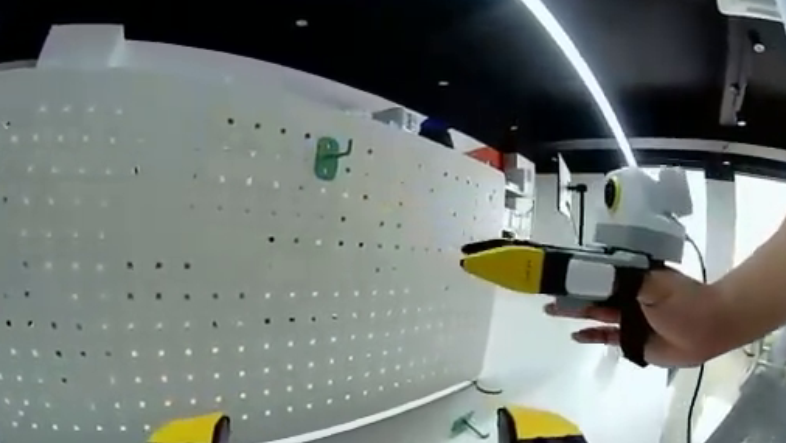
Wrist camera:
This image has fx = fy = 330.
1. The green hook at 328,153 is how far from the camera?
316 mm
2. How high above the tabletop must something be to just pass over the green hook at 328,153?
330 mm
